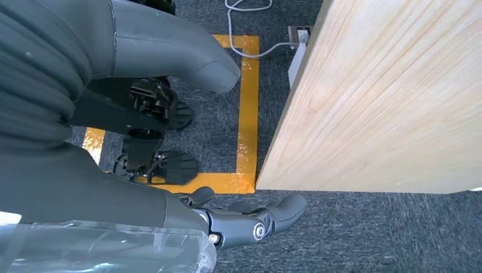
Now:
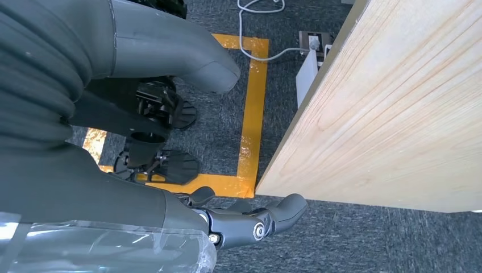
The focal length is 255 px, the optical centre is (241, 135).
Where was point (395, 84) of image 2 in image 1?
[381, 54]
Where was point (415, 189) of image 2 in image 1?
[412, 170]
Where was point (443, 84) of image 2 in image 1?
[427, 51]
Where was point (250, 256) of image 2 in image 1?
[256, 251]
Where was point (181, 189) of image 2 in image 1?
[181, 189]
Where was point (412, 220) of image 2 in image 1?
[413, 203]
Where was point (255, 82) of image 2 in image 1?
[248, 79]
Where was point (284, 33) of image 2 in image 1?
[273, 29]
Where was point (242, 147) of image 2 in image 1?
[240, 144]
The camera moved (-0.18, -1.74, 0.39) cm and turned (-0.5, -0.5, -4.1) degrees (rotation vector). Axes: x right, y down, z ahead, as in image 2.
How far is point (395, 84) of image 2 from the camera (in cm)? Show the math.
Same point in image 1: (381, 54)
Lens distortion: small
With the camera's turn undone = (381, 54) rotated by (0.5, 0.5, 4.1) degrees = (390, 62)
Parallax in y = 62 - 84 = -22 px
Pixels from centre = 62 - 135 = -73 px
Depth = (focal length * move down - pixels from centre * move ahead) / parallax = (255 * (-1.74) - (-73) * 0.39) / (-22) = (-443.7 - (-28.47)) / (-22) = -415.23 / (-22) = 18.9 cm
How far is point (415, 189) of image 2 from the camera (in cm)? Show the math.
Same point in image 1: (412, 170)
Lens distortion: small
With the camera's turn undone = (412, 170) rotated by (0.5, 0.5, 4.1) degrees = (412, 180)
Parallax in y = 180 - 189 = -9 px, too small to triangulate
Estimated depth ≈ 50.2 cm
